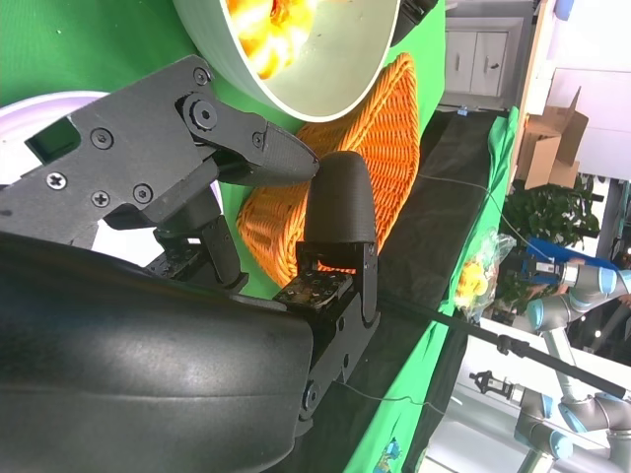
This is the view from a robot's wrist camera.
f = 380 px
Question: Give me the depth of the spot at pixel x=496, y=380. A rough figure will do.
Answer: About 55 inches.

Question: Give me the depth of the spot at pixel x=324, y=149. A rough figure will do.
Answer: About 14 inches.

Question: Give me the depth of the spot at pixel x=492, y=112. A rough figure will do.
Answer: About 52 inches.

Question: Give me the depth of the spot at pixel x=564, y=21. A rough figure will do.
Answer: About 80 inches.

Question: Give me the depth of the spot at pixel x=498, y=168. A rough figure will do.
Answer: About 48 inches.

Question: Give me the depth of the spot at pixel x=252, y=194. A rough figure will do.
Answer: About 14 inches.

